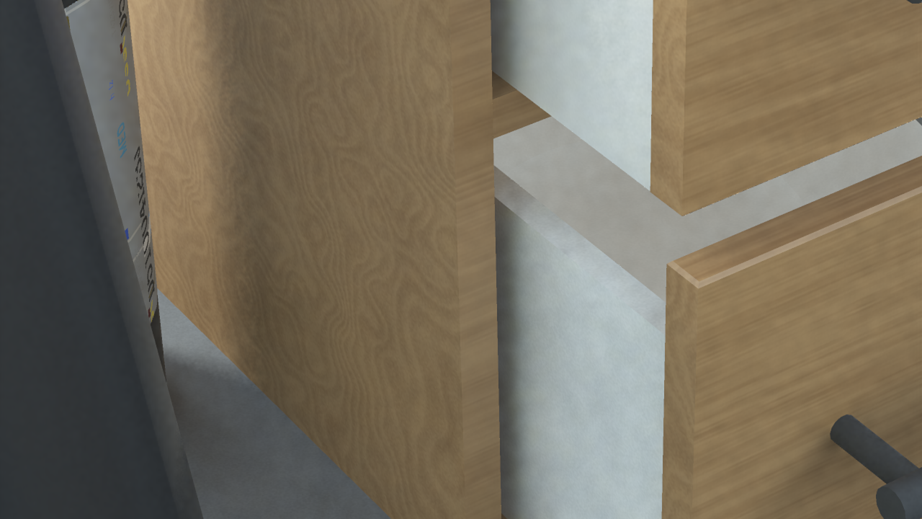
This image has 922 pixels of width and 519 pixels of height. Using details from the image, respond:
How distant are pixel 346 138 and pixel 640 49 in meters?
0.124

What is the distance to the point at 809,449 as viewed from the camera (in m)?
0.734

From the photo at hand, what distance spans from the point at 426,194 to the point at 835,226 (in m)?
0.107

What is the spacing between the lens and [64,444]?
1.382 feet

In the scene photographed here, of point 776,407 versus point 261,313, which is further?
point 261,313

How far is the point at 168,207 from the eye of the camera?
89.2 cm

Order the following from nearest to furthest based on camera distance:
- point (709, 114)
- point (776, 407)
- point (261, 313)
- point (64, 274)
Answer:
1. point (64, 274)
2. point (709, 114)
3. point (776, 407)
4. point (261, 313)

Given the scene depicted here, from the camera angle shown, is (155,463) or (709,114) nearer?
(155,463)

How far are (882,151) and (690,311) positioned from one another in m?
0.249

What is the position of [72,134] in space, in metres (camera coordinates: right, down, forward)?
(-0.053, -0.017, 0.407)

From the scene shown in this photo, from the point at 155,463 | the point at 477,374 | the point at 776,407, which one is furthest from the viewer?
the point at 477,374

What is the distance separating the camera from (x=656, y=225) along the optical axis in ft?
2.993

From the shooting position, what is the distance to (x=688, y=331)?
691mm

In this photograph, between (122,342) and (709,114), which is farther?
(709,114)

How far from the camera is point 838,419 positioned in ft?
2.409

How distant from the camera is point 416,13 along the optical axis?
0.714 m

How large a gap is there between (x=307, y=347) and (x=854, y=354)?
0.591 feet

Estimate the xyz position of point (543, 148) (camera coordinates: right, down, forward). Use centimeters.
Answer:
(2.6, -3.5, 94.8)

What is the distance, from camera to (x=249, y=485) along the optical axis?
845 mm

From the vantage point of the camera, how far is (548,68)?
2.323 ft

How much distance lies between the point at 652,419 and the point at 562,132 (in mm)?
242

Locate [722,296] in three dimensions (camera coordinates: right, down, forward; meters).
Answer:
(0.060, 0.009, 0.687)

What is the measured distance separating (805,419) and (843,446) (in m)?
0.013
